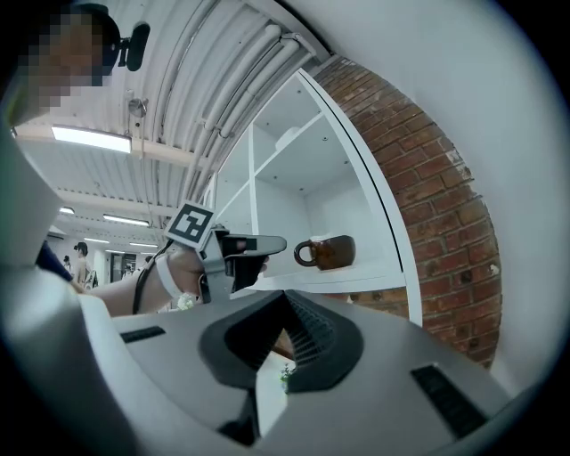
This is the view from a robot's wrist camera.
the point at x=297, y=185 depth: 47.3 cm
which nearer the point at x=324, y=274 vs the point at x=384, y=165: The point at x=324, y=274
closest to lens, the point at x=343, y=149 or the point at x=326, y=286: The point at x=326, y=286
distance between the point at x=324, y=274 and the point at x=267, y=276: 16.2 cm
